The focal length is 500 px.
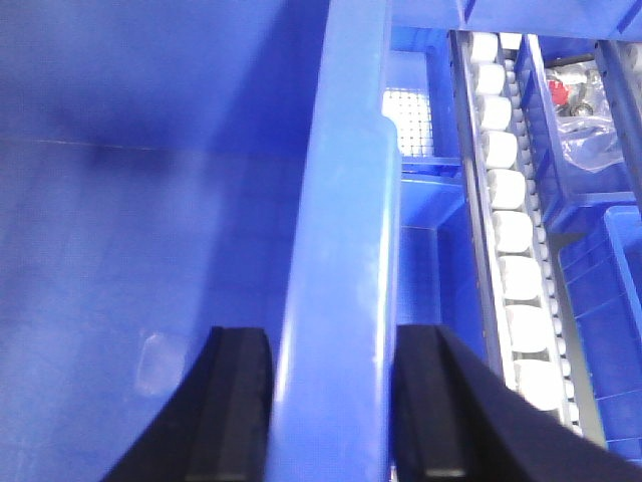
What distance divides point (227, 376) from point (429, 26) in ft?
1.390

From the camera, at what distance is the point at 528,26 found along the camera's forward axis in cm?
43.7

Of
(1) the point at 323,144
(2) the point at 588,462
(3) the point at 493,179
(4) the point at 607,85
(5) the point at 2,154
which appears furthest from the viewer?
(4) the point at 607,85

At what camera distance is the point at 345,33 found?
0.145 m

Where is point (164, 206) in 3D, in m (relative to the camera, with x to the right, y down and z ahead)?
(-0.096, -0.011, 0.306)

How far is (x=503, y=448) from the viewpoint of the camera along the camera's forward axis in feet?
0.228

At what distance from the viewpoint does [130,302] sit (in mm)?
278

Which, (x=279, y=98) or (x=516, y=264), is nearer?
(x=279, y=98)

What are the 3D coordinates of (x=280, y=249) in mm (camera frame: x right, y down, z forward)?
(-25, 16, 313)

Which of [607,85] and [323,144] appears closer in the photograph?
[323,144]

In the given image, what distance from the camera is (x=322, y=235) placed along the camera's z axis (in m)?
0.113

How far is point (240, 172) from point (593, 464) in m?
0.279

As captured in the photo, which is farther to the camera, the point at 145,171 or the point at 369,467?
the point at 145,171

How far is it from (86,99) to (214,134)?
0.070 metres

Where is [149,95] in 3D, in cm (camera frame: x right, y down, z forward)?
(-9.4, -7.1, 27.4)

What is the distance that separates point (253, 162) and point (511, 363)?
20.5 centimetres

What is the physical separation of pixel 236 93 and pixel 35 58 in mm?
100

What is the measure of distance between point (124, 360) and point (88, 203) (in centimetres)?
10.2

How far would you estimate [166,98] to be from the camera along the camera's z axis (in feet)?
0.908

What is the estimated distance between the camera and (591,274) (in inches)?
32.71

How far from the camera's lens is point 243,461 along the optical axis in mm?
73

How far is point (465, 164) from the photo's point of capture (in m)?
0.415

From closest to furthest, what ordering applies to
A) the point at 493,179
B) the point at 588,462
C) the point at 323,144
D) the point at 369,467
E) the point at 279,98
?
the point at 588,462 → the point at 369,467 → the point at 323,144 → the point at 279,98 → the point at 493,179
